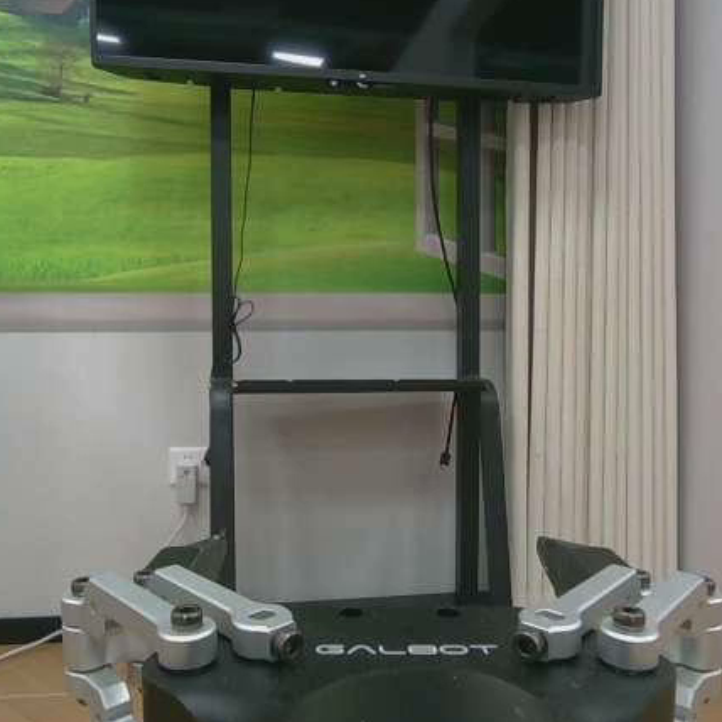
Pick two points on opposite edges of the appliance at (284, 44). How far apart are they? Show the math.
Actual span ≈ 95.6 cm
Edges: (93, 44), (601, 44)
Span in pixels = 601 − 93 = 508 px
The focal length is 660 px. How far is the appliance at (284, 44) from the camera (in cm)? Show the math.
Distance from the camera = focal length × actual span / span in pixels = 660 × 95.6 / 508 = 124.2 cm
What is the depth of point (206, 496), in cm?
147.8
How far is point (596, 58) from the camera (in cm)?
129.0
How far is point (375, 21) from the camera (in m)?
1.224
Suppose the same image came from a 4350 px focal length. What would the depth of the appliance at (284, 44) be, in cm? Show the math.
Distance from the camera = focal length × actual span / span in pixels = 4350 × 95.6 / 508 = 818.6 cm
